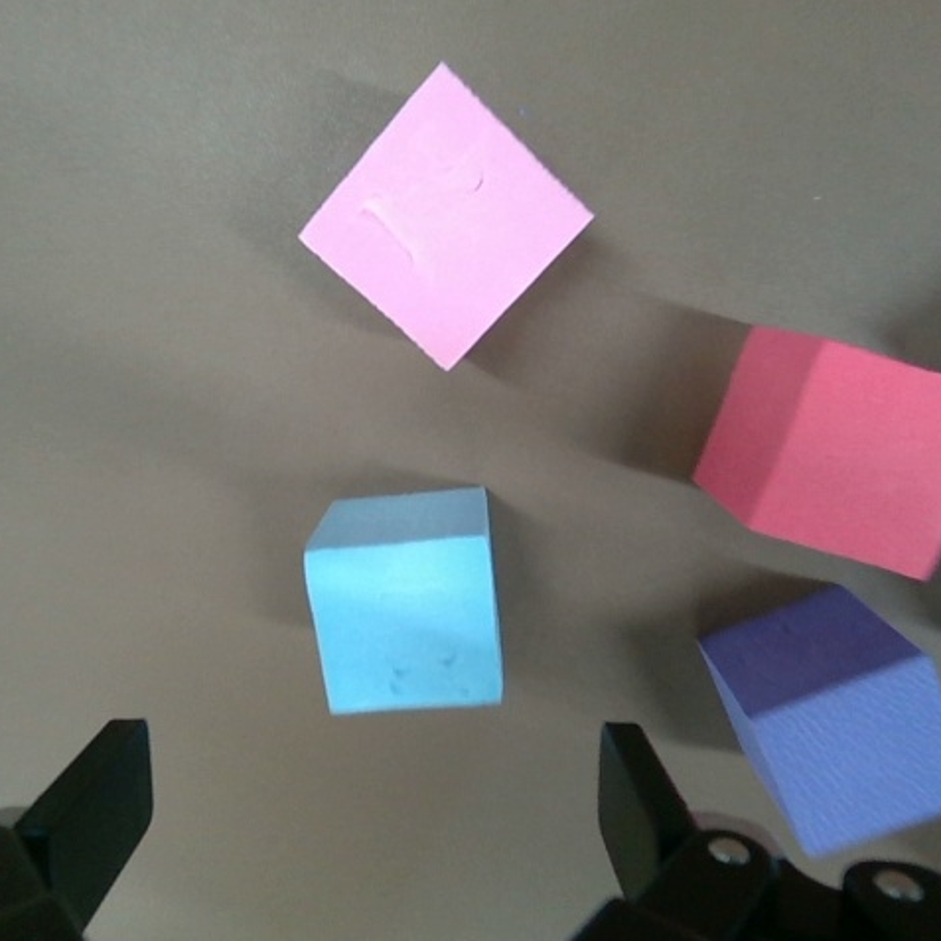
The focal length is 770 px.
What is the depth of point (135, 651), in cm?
32.6
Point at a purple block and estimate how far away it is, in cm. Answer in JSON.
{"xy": [835, 703], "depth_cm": 25.1}
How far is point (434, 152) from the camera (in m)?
0.214
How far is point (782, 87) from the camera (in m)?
0.259
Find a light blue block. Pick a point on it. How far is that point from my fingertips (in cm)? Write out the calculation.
Where the fingertips would meet: at (374, 765), depth: about 16.4 cm
Light blue block: at (401, 577), depth: about 24.7 cm
Ahead = object depth - fingertip depth = 24.7 - 16.4 = 8.3 cm
Right of the fingertips: about 0.4 cm
Down from the fingertips: about -3.0 cm
Total distance = sqrt(ahead^2 + right^2 + down^2) = sqrt(8.3^2 + 0.4^2 + (-3.0)^2) = 8.8 cm
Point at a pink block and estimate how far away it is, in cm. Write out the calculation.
Position in the image: (448, 219)
Edges: (370, 299), (517, 140)
Size in the image = sqrt((517 - 370)^2 + (299 - 140)^2) = 217 px
Physical size: about 6.1 cm
Depth = focal length * physical size / size in the image = 770 * 6.1 / 217 = 21.6 cm
